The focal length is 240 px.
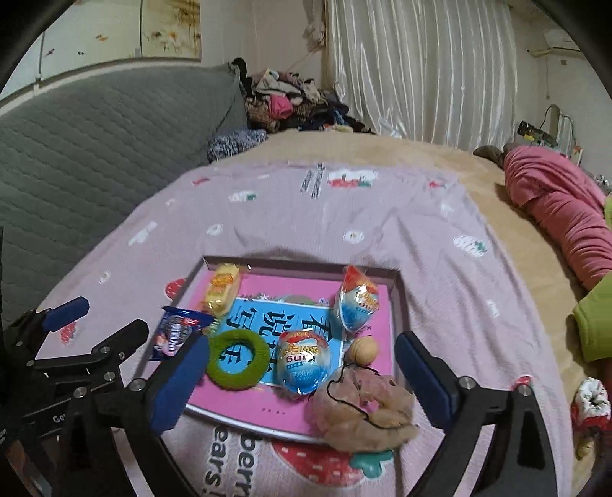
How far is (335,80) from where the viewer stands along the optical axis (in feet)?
5.657

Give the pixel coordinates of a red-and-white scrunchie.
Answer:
[590, 405]

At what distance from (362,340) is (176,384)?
0.655 feet

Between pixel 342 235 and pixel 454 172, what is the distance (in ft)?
2.249

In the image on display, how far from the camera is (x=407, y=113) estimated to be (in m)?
1.777

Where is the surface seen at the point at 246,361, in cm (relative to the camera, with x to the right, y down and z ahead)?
(-6.7, 11.0, 25.4)

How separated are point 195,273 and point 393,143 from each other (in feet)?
3.801

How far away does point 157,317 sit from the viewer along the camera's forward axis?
0.303 m

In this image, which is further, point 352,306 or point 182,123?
point 182,123

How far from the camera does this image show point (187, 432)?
7.31 inches

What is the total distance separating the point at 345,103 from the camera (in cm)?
183.5

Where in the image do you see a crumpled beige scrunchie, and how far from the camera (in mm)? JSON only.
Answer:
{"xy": [363, 410], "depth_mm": 160}

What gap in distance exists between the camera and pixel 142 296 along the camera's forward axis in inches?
13.13

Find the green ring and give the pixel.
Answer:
[236, 359]

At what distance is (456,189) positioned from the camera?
0.568 m

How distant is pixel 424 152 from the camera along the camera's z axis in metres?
0.935

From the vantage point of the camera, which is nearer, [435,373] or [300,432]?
[435,373]

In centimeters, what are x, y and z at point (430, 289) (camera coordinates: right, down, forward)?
(18.4, 3.3, 30.8)

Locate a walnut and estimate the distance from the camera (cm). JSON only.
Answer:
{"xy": [363, 350], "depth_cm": 22.8}

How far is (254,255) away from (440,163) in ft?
2.964

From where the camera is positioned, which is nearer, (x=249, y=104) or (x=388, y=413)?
(x=388, y=413)

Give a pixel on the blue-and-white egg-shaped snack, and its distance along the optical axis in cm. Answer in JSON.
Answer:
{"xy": [303, 360], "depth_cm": 20.6}

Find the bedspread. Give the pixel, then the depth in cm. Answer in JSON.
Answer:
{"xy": [344, 214], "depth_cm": 46.4}
